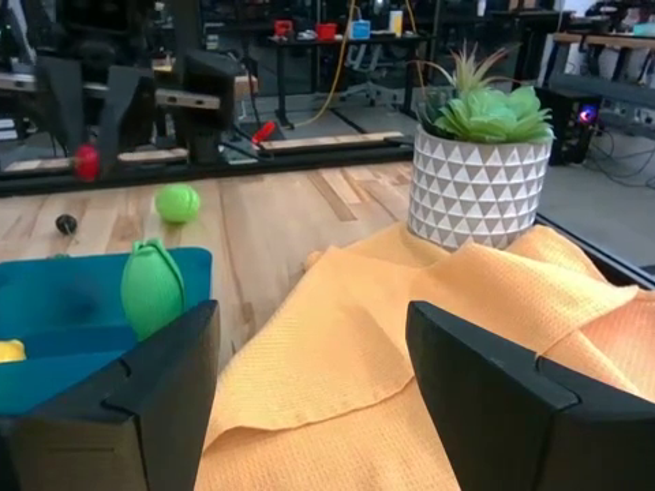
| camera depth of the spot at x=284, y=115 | 446 centimetres |
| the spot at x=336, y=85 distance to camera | 484 centimetres |
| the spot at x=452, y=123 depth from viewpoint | 43 centimetres |
